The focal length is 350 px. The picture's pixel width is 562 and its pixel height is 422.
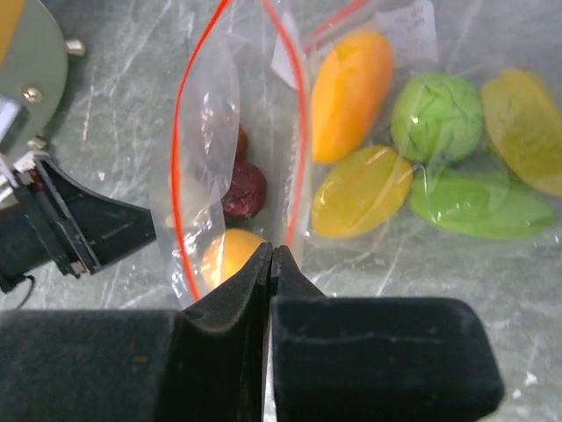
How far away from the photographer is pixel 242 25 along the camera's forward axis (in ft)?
1.271

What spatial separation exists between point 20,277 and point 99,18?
0.385 m

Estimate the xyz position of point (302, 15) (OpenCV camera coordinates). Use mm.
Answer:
(16, -202, 358)

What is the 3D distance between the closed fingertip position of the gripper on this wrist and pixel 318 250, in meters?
0.196

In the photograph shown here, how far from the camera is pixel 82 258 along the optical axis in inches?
11.36

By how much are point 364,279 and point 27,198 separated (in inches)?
11.35

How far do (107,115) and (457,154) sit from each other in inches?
17.25

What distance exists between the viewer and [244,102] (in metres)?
0.382

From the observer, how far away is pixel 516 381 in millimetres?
270

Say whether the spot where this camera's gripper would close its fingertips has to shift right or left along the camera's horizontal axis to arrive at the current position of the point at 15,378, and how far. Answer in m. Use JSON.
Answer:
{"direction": "left", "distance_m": 0.021}

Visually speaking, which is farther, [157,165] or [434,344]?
[157,165]

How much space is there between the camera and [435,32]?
0.990 ft

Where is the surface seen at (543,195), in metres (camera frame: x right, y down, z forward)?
(0.177, -0.009, 0.237)

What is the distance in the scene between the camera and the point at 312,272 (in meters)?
0.342

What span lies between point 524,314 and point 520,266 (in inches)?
1.47

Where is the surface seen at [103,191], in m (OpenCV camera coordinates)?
(-0.250, -0.023, 0.465)

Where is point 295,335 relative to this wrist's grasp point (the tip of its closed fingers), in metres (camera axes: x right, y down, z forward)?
(0.004, -0.005, -0.117)

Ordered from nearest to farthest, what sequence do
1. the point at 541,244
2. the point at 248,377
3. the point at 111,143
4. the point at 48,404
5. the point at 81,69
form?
1. the point at 48,404
2. the point at 248,377
3. the point at 541,244
4. the point at 111,143
5. the point at 81,69

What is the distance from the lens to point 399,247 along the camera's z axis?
12.21 inches

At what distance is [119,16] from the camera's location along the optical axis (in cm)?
46.7

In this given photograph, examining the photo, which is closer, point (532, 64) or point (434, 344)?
point (434, 344)

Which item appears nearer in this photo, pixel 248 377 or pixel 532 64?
pixel 248 377

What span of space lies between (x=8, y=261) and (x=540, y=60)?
45.1 cm

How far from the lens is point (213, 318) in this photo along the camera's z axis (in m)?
0.072

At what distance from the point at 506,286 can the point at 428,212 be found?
9.4 centimetres

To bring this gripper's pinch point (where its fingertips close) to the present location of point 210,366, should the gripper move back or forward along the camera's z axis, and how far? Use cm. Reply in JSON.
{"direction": "back", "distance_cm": 10.1}

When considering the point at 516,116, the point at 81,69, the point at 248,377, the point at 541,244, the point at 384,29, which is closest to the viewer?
the point at 248,377
